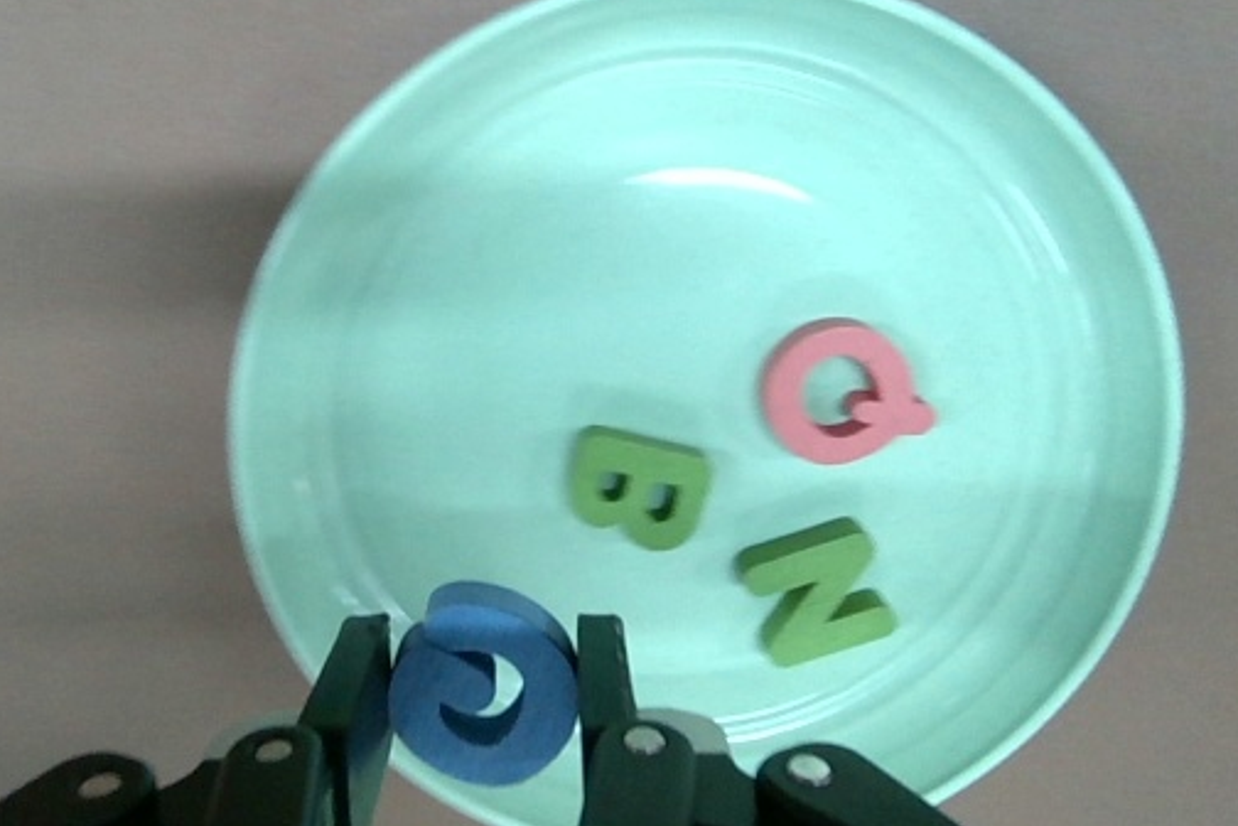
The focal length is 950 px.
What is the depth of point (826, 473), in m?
0.219
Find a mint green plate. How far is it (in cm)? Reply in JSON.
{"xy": [666, 168], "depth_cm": 20.5}
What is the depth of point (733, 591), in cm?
22.6
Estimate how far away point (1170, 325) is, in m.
0.186
